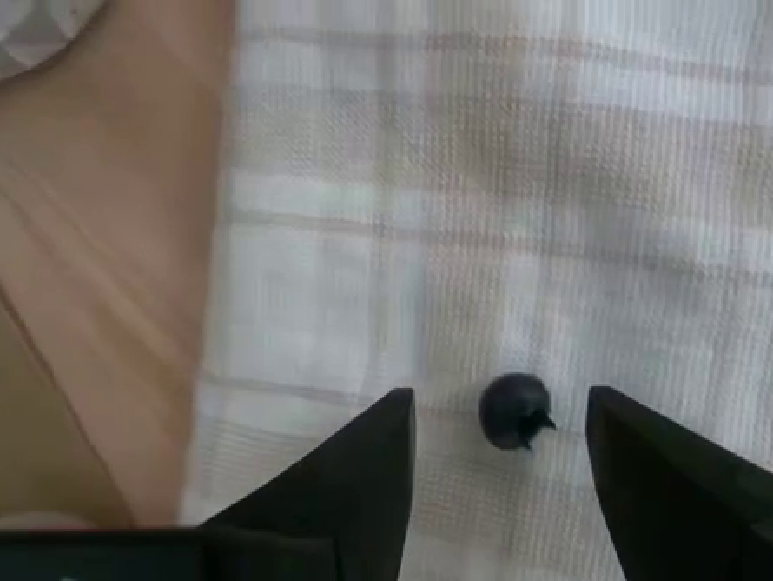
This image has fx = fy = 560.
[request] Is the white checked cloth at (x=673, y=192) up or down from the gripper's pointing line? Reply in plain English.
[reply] To aim directly at the white checked cloth at (x=673, y=192), the end effector must shift, in its own frame, up.
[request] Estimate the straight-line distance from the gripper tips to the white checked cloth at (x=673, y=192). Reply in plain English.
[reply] The straight-line distance between the gripper tips and the white checked cloth at (x=673, y=192) is 2.1 in.
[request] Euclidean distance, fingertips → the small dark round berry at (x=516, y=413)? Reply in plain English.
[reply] The small dark round berry at (x=516, y=413) sits 0.2 in from the gripper's fingertips.
